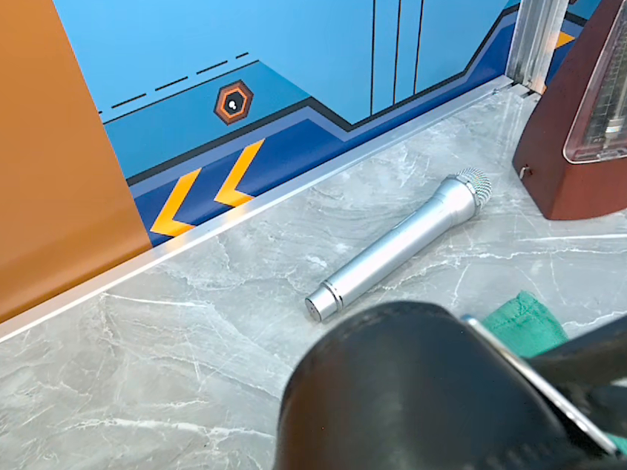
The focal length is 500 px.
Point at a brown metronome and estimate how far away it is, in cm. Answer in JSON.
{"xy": [579, 157], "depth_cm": 49.6}
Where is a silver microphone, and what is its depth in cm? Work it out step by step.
Pixel: (465, 188)
Edges: (315, 318), (484, 176)
Size in pixels = sqrt((484 - 315)^2 + (318 - 176)^2) = 221 px
Actual size: about 22.9 cm
Distance = focal length * actual size / size in pixels = 500 * 22.9 / 221 = 51.8 cm
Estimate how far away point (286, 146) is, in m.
0.62
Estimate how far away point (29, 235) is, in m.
0.50
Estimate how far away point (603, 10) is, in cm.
44.1
